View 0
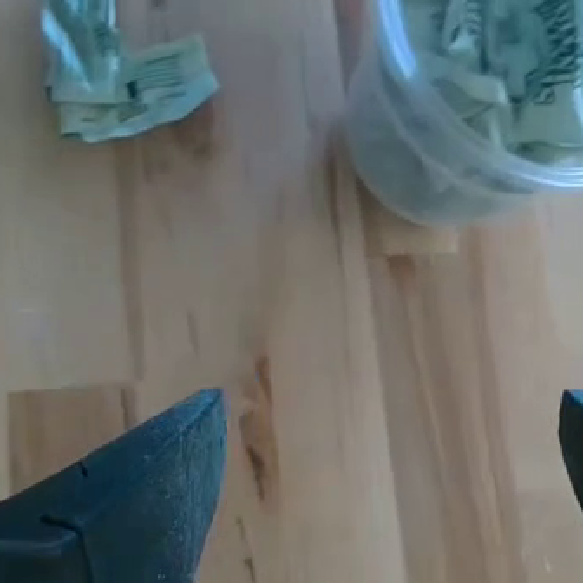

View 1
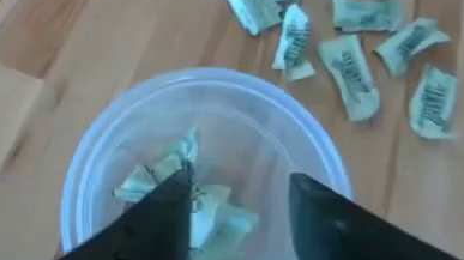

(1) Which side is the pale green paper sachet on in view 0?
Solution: left
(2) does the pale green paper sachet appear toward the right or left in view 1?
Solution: right
